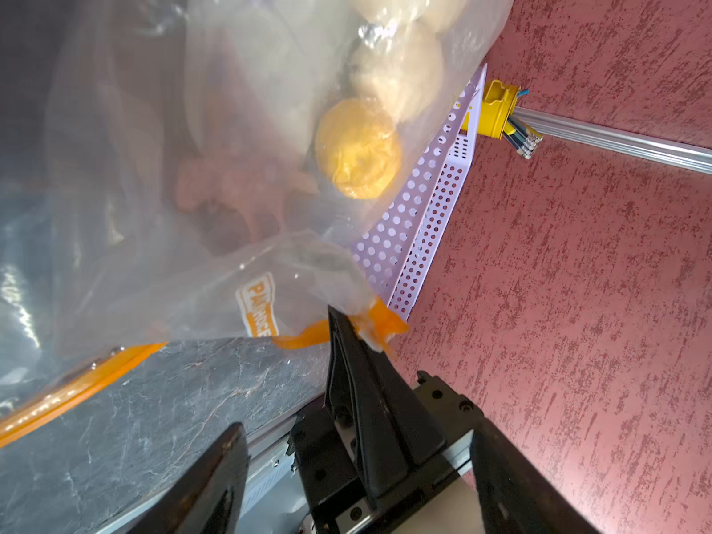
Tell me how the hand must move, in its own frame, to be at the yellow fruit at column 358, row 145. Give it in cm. You'd move 0.1 centimeters to the left, 6.1 centimeters up and 17.6 centimeters forward.
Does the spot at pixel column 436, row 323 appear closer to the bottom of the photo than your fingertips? No.
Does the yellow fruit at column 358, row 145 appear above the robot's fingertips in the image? Yes.
